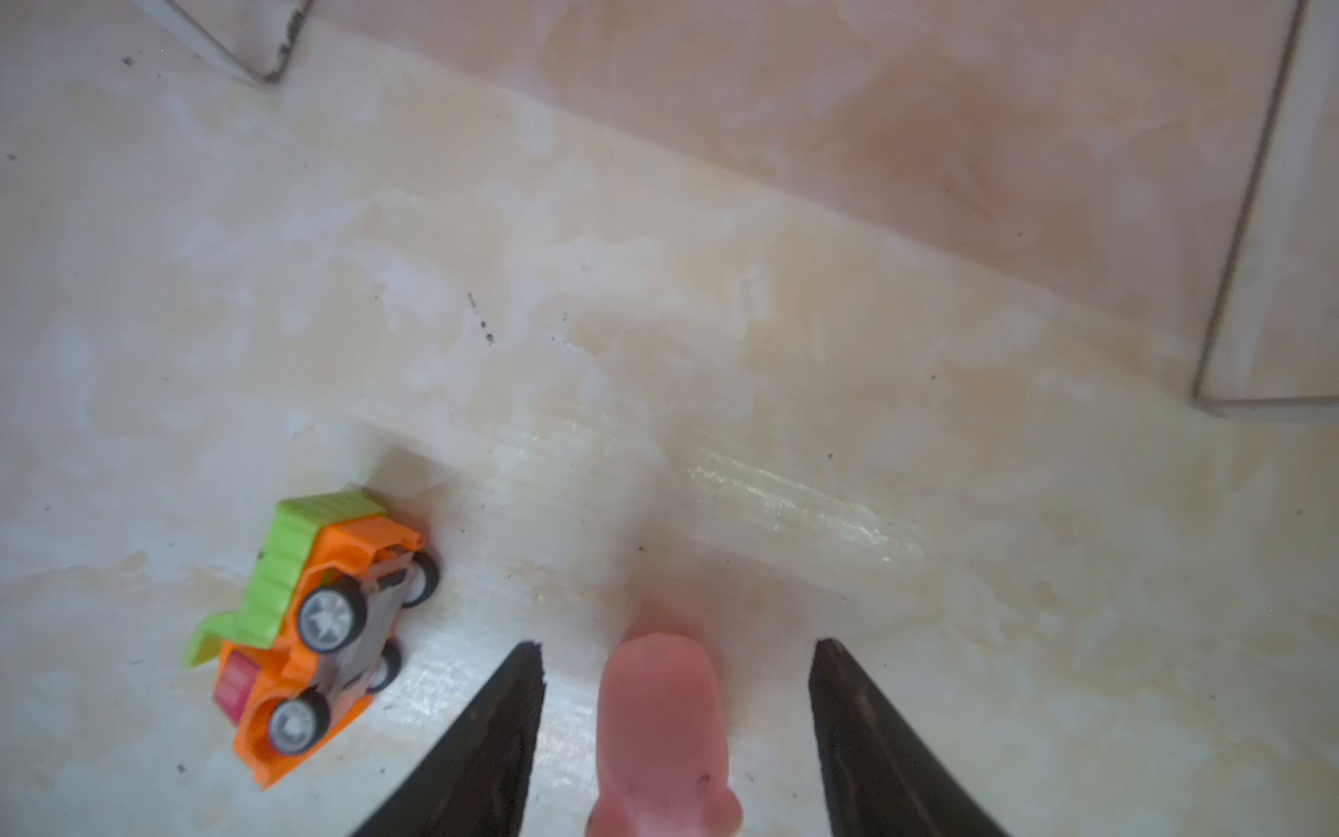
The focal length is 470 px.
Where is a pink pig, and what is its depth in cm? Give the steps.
Location: (662, 757)
Edges: (596, 735), (724, 735)
Size in pixels = 724 - 596 = 128 px
True size ≈ 2.9 cm
Distance = focal length * true size / size in pixels = 470 * 2.9 / 128 = 10.6 cm
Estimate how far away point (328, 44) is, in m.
0.13
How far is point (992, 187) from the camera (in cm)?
13.5
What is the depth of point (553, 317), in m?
0.13
